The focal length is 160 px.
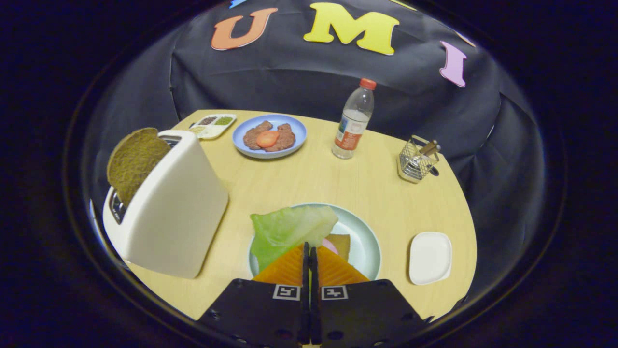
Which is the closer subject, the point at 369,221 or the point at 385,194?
the point at 369,221

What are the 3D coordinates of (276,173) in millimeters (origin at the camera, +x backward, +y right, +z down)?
(-335, -80, -8)

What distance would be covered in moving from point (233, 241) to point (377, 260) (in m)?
0.235

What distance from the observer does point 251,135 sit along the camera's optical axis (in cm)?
38.7

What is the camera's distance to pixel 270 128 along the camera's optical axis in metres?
0.434

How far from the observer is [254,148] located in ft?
1.192

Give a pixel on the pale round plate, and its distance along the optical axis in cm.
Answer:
[364, 241], 23.0 cm

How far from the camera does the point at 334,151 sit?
40.1 centimetres

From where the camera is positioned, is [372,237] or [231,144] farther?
[231,144]

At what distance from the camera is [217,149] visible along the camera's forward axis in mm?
364

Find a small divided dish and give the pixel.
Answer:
(213, 125)

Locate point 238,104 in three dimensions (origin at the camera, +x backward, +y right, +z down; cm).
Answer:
(-57.7, -34.3, -38.2)

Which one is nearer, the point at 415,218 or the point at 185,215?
the point at 185,215

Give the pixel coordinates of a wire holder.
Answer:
[415, 162]

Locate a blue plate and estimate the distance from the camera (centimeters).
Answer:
(289, 145), 38.5 centimeters

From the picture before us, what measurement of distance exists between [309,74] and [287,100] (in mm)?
166

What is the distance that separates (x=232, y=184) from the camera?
295 mm

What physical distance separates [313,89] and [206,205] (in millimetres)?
600

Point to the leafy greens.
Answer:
(289, 227)

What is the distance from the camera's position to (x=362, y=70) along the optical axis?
0.447m

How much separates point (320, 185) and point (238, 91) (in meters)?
0.604

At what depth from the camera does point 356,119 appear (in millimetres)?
303

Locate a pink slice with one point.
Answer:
(330, 245)
